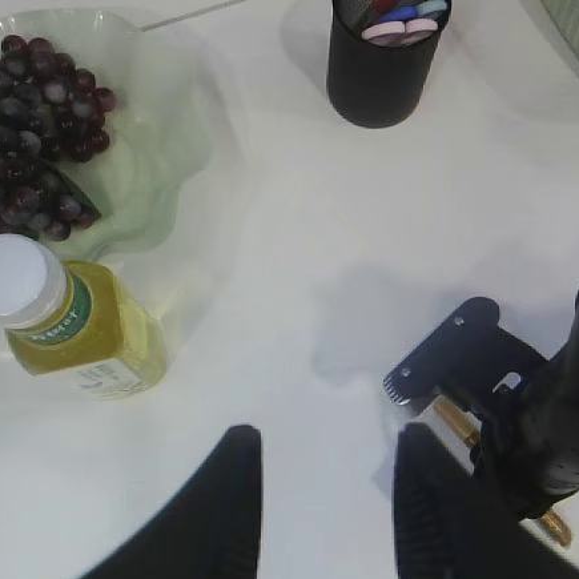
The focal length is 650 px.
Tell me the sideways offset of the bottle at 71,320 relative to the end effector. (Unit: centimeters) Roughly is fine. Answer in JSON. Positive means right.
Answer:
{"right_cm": -12}
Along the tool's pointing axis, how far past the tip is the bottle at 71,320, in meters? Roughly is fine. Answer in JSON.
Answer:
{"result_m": 0.20}
